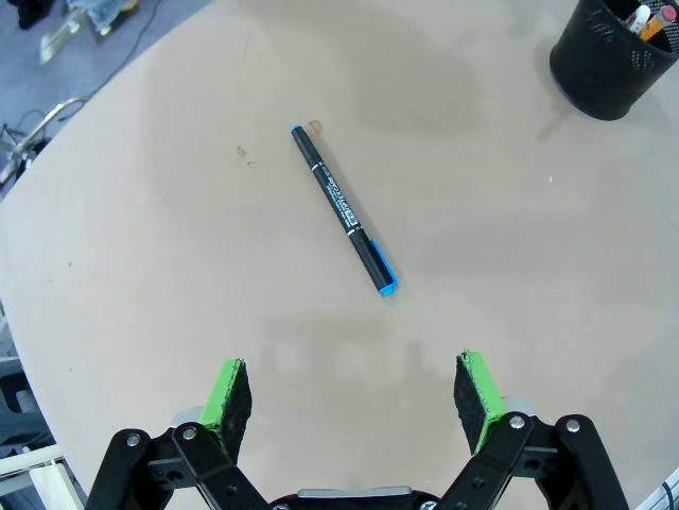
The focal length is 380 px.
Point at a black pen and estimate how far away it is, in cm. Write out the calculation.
Location: (342, 207)
Edges: (299, 126), (392, 294)
Size in pixels = √((392 - 299)² + (294 - 126)²) = 192 px
Actual size ≈ 13.1 cm
Distance from the camera = focal length × actual size / size in pixels = 380 × 13.1 / 192 = 25.9 cm
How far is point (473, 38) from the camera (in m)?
0.26
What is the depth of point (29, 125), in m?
1.43
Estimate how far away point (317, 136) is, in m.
0.26
